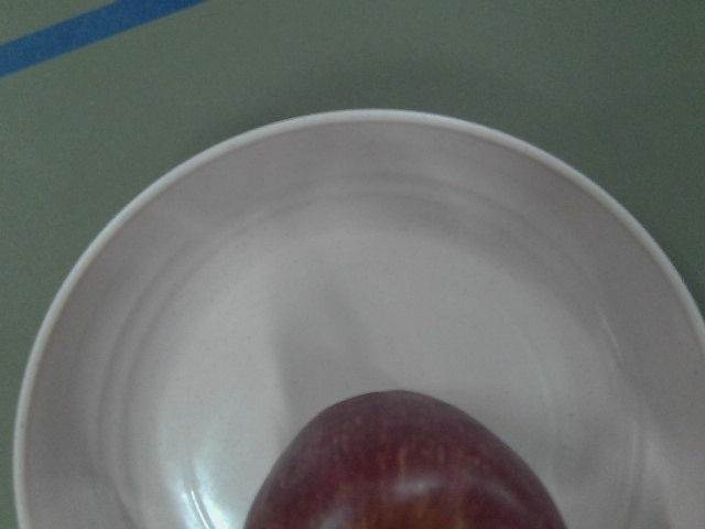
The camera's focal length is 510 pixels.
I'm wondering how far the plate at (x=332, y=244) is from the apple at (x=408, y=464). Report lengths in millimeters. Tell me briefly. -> The Euclidean distance from the apple at (x=408, y=464) to the plate at (x=332, y=244) measures 69 millimeters.
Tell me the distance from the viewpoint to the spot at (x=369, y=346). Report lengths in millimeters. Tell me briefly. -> The estimated depth of the spot at (x=369, y=346) from the camera is 163 millimeters.
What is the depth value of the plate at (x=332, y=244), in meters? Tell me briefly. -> Looking through the camera, the plate at (x=332, y=244) is about 0.162 meters away.
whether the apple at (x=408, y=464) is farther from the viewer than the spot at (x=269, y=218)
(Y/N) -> N
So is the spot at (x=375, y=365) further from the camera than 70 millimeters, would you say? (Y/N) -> Y
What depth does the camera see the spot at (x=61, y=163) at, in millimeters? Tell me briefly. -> The camera is separated from the spot at (x=61, y=163) by 168 millimeters.
